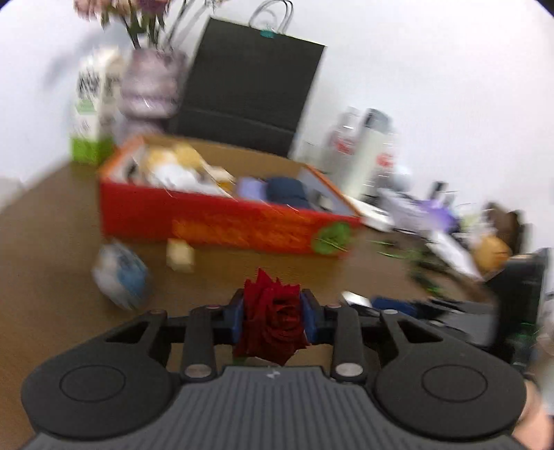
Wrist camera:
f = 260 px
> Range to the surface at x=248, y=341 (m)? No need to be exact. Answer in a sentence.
The estimated depth of the surface at x=248, y=341 from the camera is 0.13 m.
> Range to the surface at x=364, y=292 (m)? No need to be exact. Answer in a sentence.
The estimated depth of the surface at x=364, y=292 from the camera is 0.31 m.
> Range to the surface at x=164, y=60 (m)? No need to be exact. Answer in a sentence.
The estimated depth of the surface at x=164, y=60 from the camera is 0.39 m.
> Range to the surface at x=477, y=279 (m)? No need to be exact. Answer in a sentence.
The estimated depth of the surface at x=477, y=279 from the camera is 0.47 m.
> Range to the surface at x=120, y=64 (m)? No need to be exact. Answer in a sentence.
The estimated depth of the surface at x=120, y=64 from the camera is 0.35 m.
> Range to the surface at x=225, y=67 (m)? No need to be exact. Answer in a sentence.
The estimated depth of the surface at x=225, y=67 from the camera is 0.43 m.
